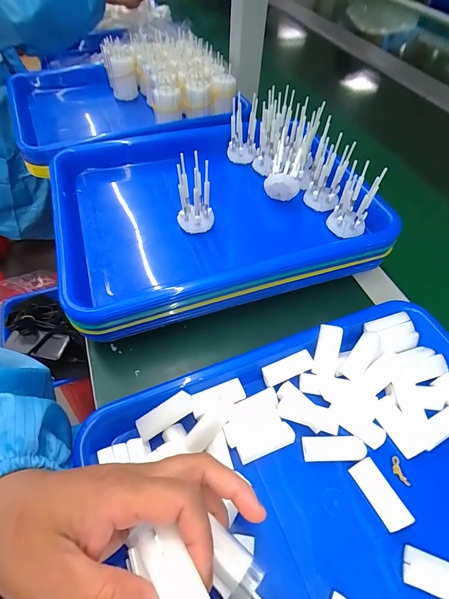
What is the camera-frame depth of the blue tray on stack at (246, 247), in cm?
36.4
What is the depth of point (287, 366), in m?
0.279
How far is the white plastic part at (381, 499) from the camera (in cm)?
23.6
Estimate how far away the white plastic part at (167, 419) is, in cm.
25.4
